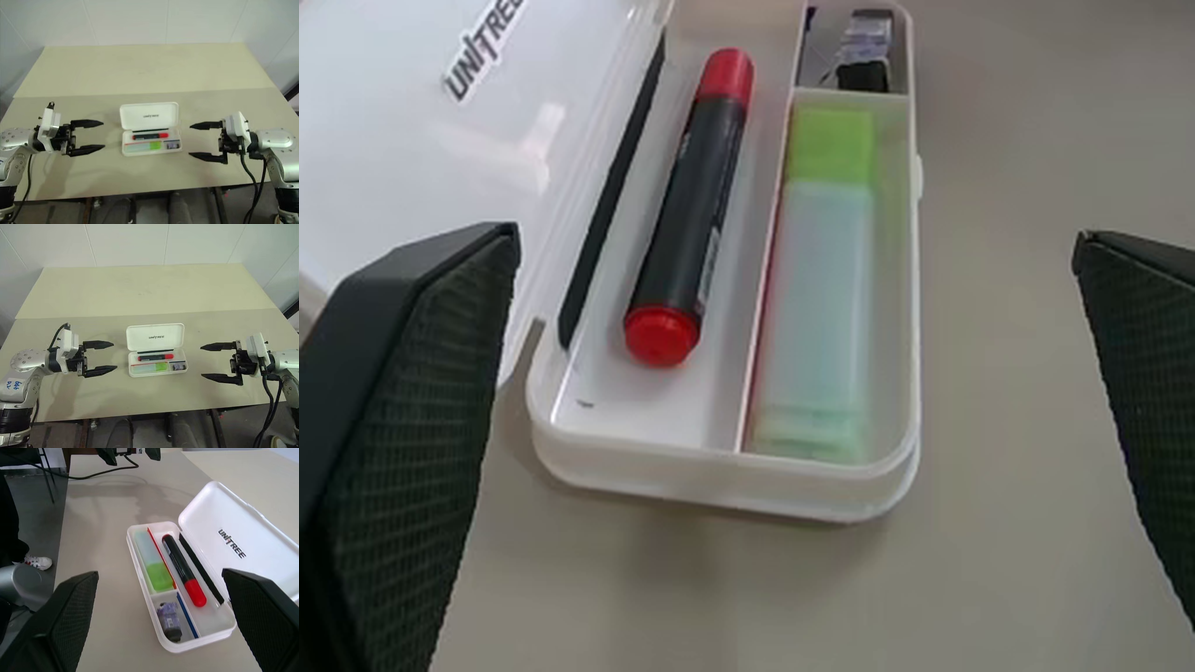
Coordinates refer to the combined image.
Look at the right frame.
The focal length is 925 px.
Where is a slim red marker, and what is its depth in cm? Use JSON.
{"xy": [687, 204], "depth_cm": 24.6}
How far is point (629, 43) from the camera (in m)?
0.306
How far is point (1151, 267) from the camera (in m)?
0.087
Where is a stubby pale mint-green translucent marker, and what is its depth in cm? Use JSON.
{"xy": [819, 273], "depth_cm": 23.5}
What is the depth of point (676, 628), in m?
0.175
